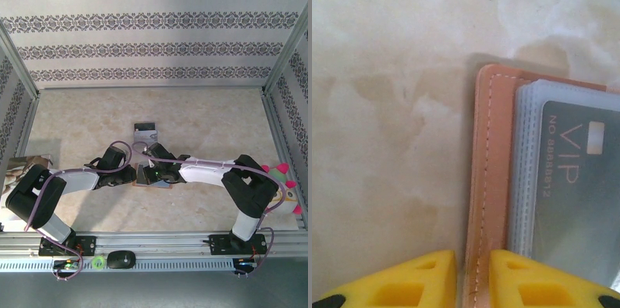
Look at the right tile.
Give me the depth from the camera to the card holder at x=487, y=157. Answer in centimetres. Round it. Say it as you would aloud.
Nine centimetres
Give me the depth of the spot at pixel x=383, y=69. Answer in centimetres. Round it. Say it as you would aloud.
Eight centimetres
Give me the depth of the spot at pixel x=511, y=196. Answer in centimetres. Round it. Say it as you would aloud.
Ten centimetres
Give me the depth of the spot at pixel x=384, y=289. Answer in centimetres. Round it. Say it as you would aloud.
Seven centimetres
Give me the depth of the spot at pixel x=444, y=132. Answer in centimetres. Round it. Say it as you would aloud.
Nine centimetres
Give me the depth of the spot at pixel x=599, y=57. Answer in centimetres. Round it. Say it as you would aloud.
Twelve centimetres
